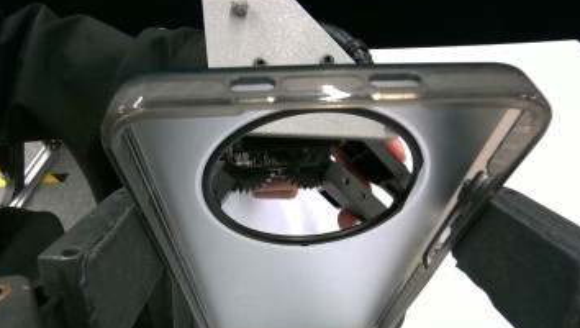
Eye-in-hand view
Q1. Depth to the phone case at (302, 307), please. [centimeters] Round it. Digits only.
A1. 12

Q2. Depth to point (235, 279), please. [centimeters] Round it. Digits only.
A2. 10

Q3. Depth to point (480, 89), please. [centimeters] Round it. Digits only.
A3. 6

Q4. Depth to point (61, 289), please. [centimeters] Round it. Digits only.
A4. 6

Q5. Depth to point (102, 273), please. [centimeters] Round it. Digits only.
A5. 7

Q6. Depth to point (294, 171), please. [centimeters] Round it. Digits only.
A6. 16

